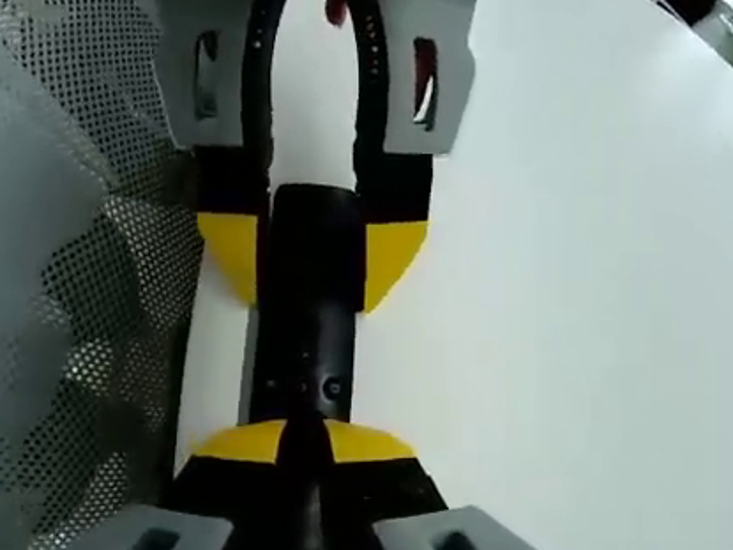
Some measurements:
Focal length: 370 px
- what depth is pixel [423, 69] at
I need it in cm. Just the number.
= 9.6
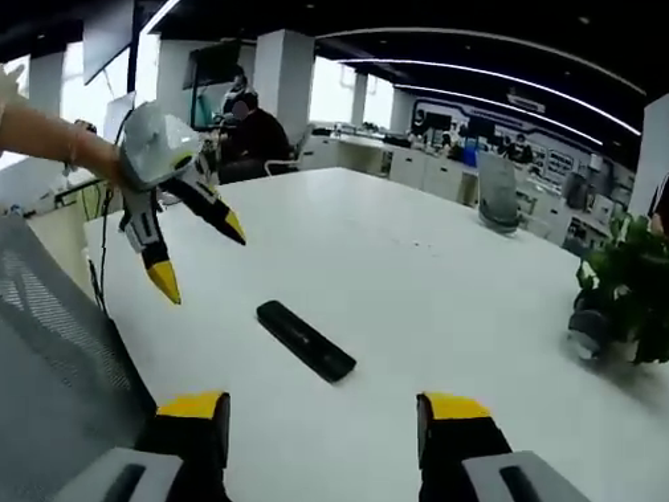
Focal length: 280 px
- what depth is pixel [170, 154] at
I need it in cm. Just the number.
= 21.8
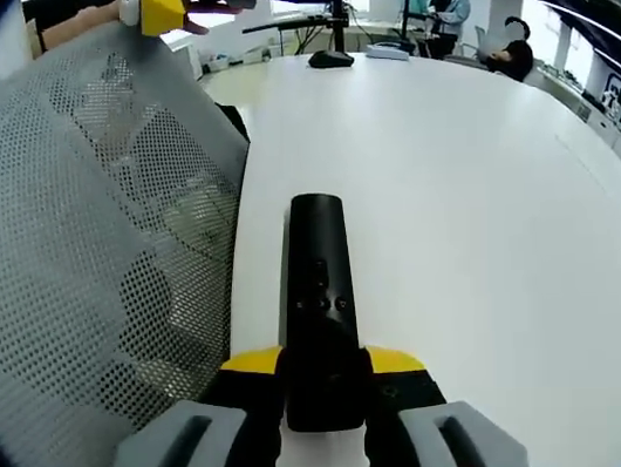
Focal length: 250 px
- what depth is pixel [261, 265] at
I need it in cm. Just the number.
= 16.6
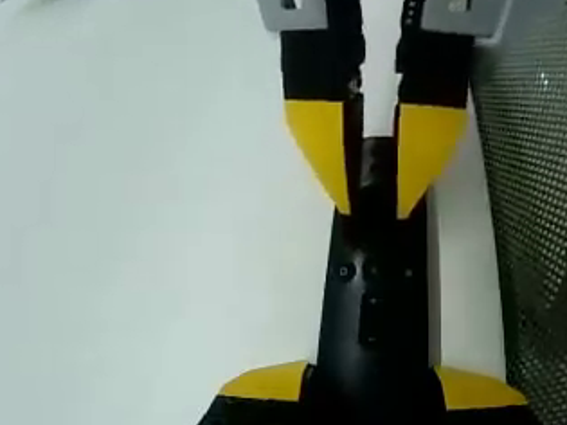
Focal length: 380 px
- what depth is pixel [94, 58] at
I need it in cm. Just the number.
= 30.8
